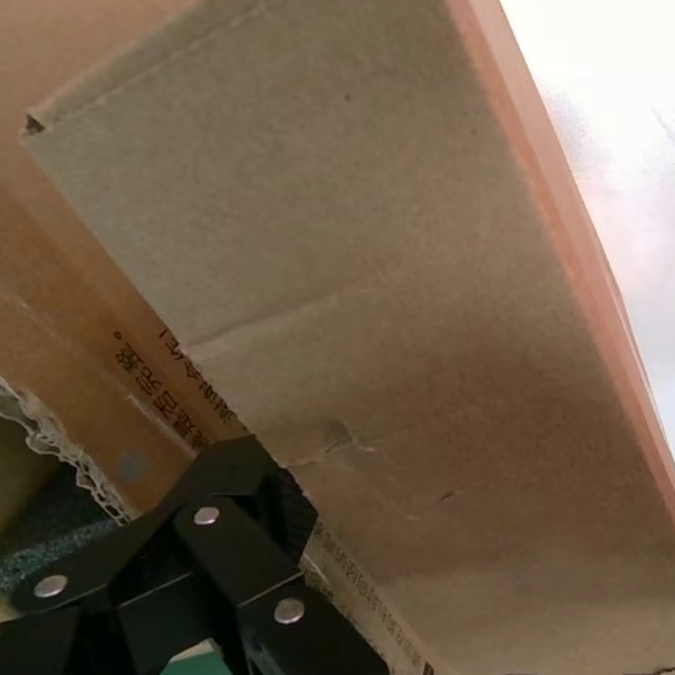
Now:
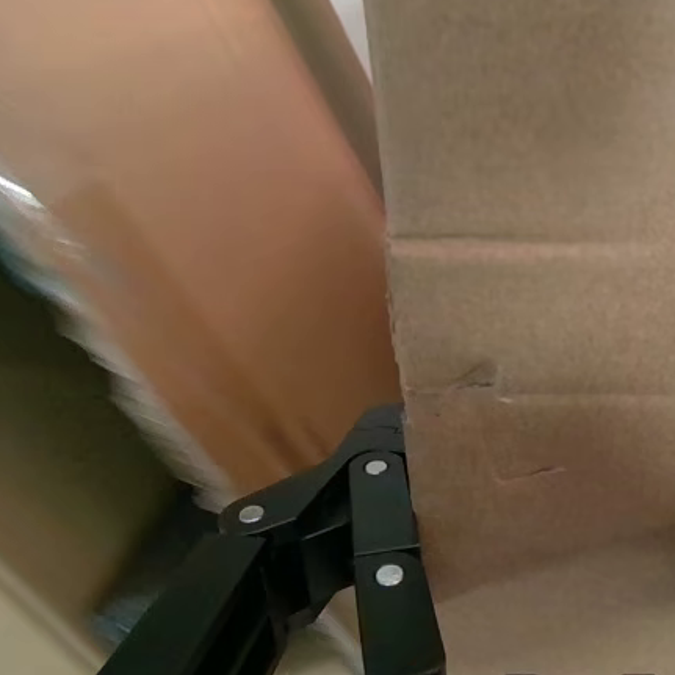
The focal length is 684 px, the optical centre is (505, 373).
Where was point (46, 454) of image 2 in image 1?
out of view
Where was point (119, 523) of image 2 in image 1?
[22, 467]
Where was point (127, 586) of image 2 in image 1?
[21, 531]
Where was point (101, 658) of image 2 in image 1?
[1, 611]
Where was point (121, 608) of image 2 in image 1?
[22, 558]
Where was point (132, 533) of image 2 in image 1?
[37, 477]
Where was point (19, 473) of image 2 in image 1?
out of view
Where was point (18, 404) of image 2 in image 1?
out of view
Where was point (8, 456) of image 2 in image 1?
out of view
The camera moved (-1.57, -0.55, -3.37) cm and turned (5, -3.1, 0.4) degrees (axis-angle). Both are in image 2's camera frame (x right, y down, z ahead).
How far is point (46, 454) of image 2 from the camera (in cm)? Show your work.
In image 1: out of view, so can't triangulate
Estimated depth: about 45.3 cm
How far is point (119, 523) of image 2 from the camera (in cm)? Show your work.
In image 1: (22, 467)
Lens distortion: too large to triangulate
Estimated depth: about 48.5 cm
